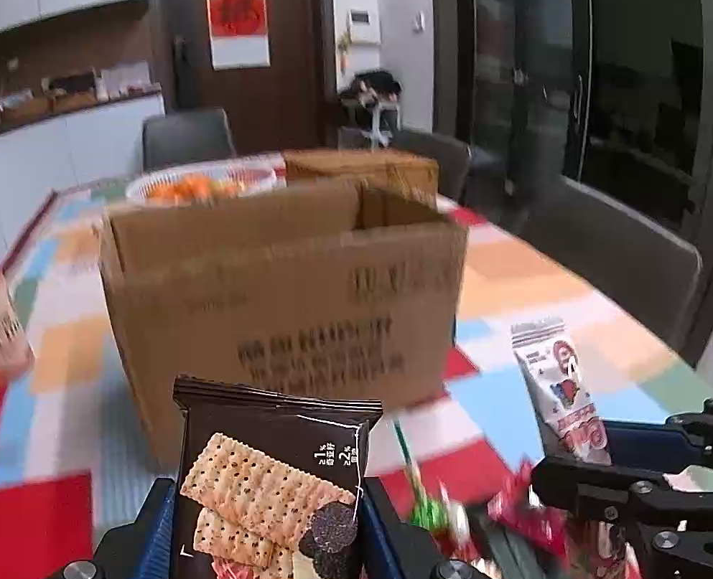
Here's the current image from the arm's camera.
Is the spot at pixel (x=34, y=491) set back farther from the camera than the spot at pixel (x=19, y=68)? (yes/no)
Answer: No
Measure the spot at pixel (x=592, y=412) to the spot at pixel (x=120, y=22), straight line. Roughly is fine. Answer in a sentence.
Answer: The estimated distance from the spot at pixel (x=120, y=22) to the spot at pixel (x=592, y=412) is 2441 millimeters.
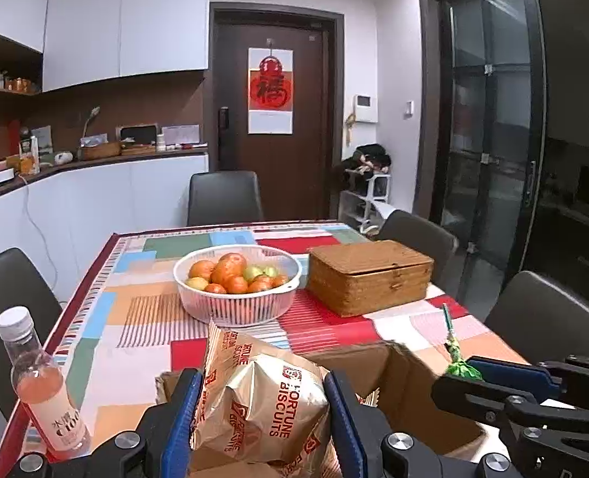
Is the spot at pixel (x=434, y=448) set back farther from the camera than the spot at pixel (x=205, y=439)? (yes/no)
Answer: Yes
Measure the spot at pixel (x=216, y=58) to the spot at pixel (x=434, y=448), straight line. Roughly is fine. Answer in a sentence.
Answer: The estimated distance from the spot at pixel (x=434, y=448) to the spot at pixel (x=216, y=58) is 2511 millimeters.
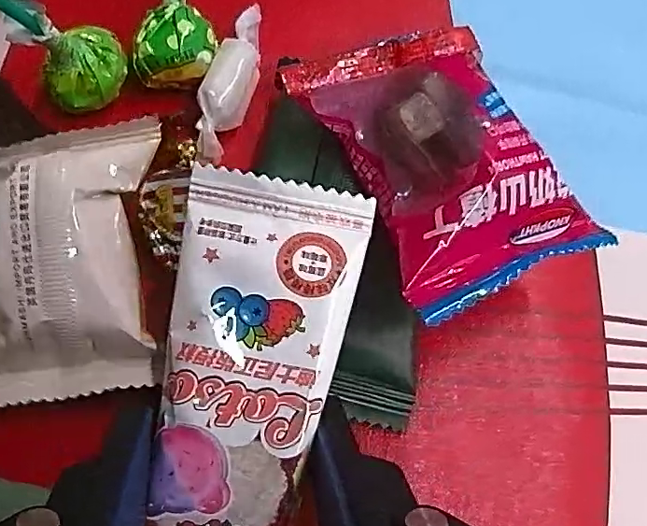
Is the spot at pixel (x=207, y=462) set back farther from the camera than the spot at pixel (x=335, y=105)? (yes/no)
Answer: No
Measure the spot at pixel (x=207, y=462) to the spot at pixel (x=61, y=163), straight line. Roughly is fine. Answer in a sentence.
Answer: The estimated distance from the spot at pixel (x=61, y=163) to the spot at pixel (x=207, y=462) is 71 millimeters.
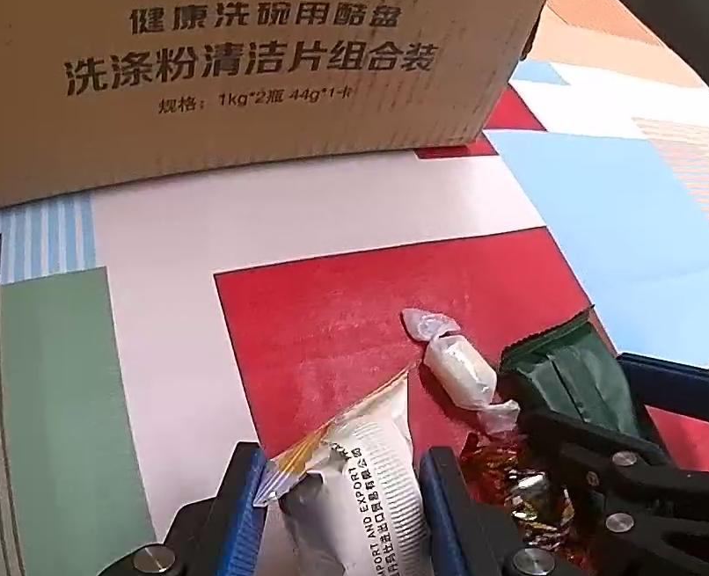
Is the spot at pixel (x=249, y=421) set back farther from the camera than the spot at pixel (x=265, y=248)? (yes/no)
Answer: No
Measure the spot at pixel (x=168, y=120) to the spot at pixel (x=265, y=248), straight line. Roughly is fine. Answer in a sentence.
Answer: The estimated distance from the spot at pixel (x=265, y=248) to the spot at pixel (x=168, y=120) is 58 millimeters.
